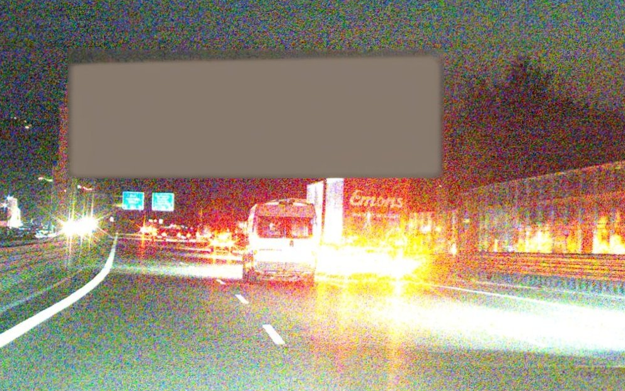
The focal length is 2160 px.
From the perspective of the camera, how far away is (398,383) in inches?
872

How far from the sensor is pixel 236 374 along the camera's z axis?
23.1 m

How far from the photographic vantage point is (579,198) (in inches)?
3052

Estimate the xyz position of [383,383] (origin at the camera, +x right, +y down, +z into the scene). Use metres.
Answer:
(0.73, 1.91, 22.13)

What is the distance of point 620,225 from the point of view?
232 feet

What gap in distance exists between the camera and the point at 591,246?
75.1 metres

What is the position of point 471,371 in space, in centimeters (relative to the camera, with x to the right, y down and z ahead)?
(178, 195, 2403)

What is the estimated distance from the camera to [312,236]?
64.1 metres

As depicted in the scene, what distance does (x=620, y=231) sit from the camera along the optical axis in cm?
7084

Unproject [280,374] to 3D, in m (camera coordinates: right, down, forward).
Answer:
(-0.34, 1.92, 23.18)

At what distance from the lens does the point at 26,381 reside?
850 inches

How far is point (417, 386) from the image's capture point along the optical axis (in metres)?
21.6
